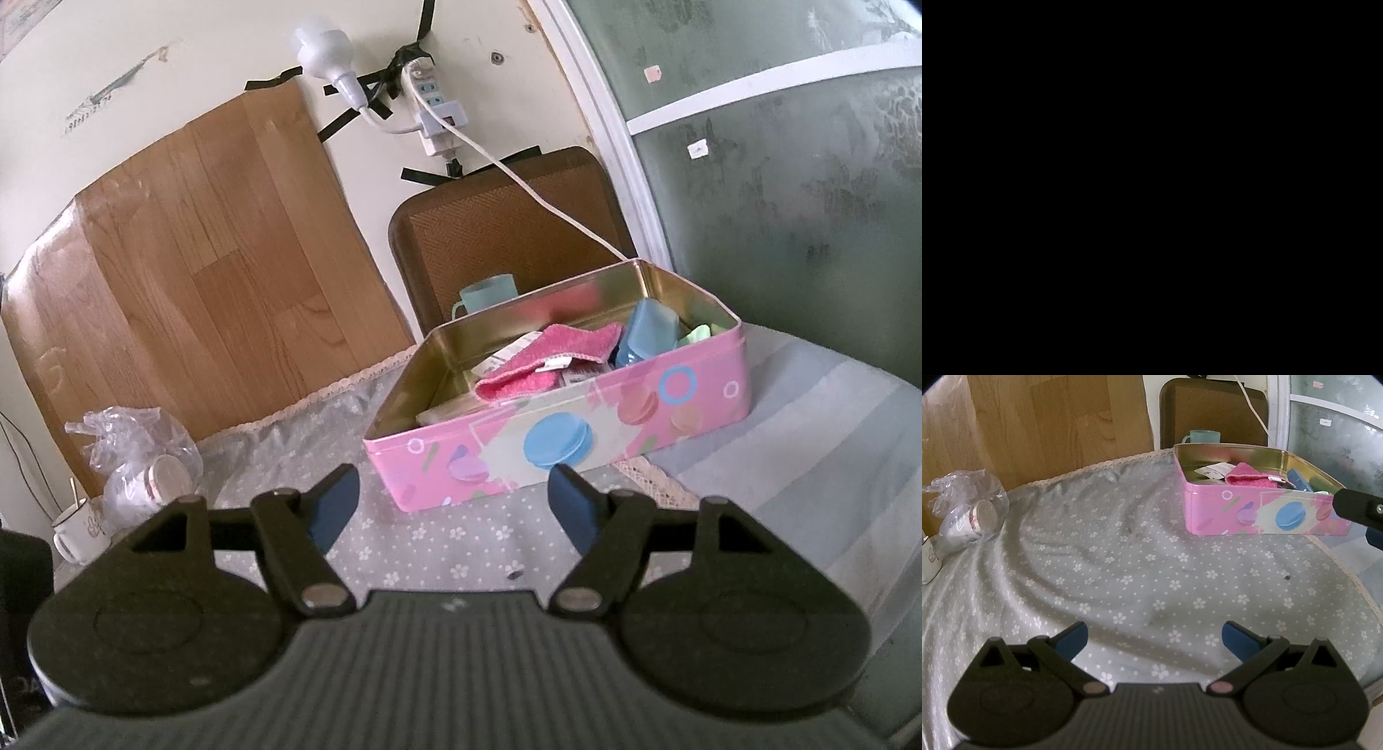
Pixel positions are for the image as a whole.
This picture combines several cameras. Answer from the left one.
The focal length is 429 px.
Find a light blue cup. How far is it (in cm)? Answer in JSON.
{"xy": [486, 294], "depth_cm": 58.3}
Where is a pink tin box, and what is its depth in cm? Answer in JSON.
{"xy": [576, 439], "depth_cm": 27.7}
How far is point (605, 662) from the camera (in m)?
0.04
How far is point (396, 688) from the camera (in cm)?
3.8
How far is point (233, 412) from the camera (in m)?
0.62
